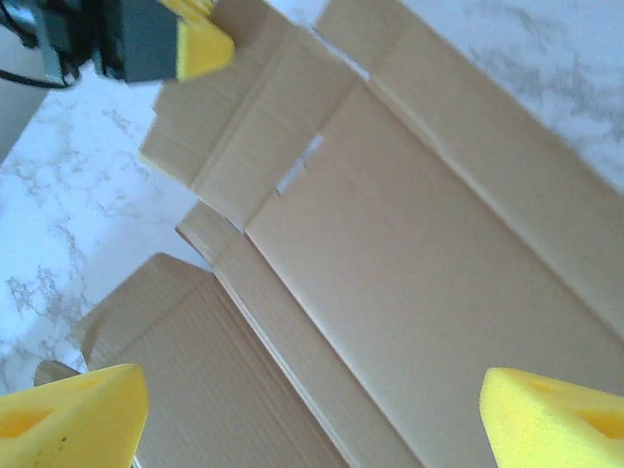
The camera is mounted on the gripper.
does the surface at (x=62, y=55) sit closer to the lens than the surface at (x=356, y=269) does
yes
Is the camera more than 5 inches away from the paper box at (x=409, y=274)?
yes
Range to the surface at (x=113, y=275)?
around 17.5 inches
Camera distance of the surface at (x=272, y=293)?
around 12.6 inches
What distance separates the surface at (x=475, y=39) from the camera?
around 15.2 inches
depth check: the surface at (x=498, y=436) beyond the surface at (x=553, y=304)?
no
